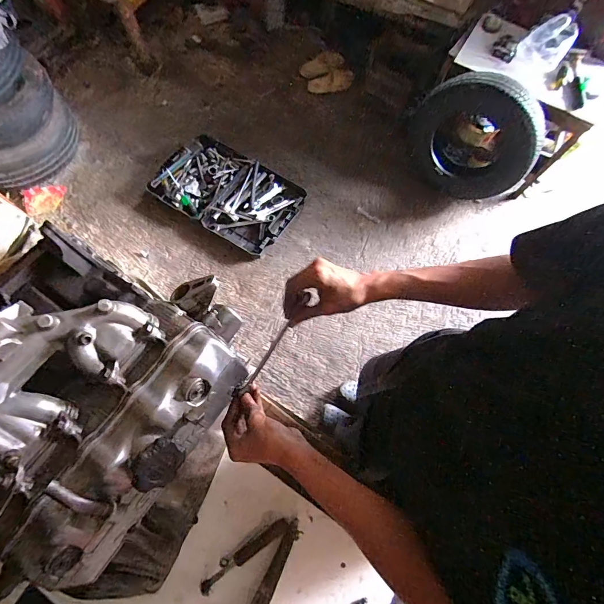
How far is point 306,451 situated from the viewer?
0.464 m

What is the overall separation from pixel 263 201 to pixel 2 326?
1.299 metres

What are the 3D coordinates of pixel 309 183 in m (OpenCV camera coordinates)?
(0.035, -0.564, 1.679)

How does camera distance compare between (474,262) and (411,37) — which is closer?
(474,262)

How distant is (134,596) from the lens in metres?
0.580

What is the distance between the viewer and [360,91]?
5.731 feet

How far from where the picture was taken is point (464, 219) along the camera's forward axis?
165.3 cm

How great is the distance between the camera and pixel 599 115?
1343 millimetres

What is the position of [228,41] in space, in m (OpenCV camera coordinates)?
(-0.409, -1.446, 1.949)

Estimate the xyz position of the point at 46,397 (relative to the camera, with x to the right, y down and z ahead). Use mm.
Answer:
(-305, 114, 421)

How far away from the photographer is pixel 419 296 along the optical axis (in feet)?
1.605

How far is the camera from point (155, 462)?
1.338ft

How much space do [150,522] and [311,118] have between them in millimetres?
1868

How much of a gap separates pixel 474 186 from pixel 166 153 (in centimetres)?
147.4

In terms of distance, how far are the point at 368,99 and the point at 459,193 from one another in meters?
0.636

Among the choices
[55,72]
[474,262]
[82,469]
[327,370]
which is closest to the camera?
[82,469]

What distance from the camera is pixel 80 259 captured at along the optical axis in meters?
0.548

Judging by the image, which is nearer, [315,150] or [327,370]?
[327,370]

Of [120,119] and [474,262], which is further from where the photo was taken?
[120,119]

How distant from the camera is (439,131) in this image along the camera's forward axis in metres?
1.499

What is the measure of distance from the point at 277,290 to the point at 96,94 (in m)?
1.271

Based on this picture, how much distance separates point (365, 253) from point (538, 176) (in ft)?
2.713

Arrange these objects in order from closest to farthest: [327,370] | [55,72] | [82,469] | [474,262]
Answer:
[82,469] < [474,262] < [327,370] < [55,72]
